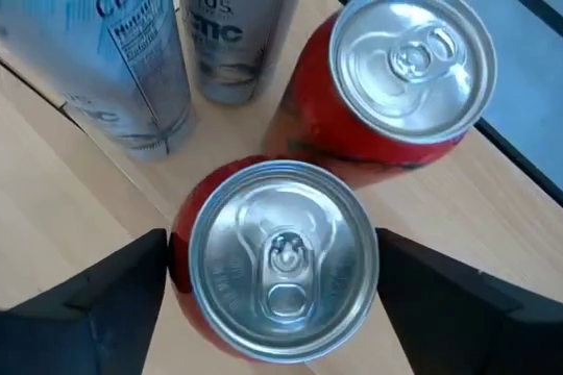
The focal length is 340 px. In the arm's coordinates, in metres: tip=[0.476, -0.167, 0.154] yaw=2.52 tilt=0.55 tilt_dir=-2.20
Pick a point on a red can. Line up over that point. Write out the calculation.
Red can: pixel (275, 273)
Going straight down, the gripper lands at: (270, 245)
Error right in the image ~ -0.001 m
Error up in the image ~ -0.008 m
Image right, in the arm's axes = (cos(yaw), sin(yaw)) = (cos(2.52), sin(2.52)) = (-0.813, 0.582)
Image up, in the arm's axes = (-sin(yaw), cos(yaw)) = (-0.582, -0.813)
Move = error right * image right + error up * image up = -0.001 * (-0.813, 0.582) + (-0.008) * (-0.582, -0.813) = (0.005, 0.006) m
Target = tip + move = (0.476, -0.167) + (0.005, 0.006) = (0.481, -0.161) m
Length of the move = sqrt(0.005**2 + 0.006**2) = 0.008 m
Lined up to begin with (within 0.02 m)? 0.008 < 0.02, so yes
